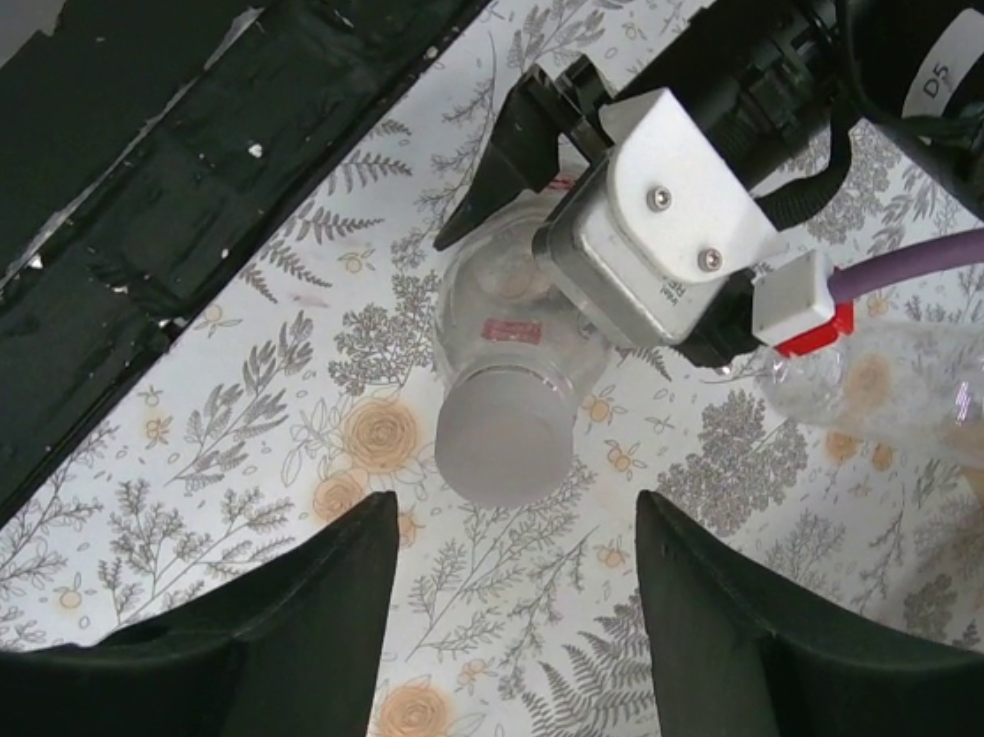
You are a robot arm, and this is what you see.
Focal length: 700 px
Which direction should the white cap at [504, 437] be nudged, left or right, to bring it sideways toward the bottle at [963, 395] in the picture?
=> Right
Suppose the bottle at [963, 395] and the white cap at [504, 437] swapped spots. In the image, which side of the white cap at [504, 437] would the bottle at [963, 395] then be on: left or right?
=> Left
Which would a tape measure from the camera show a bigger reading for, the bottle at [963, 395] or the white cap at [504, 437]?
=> The bottle
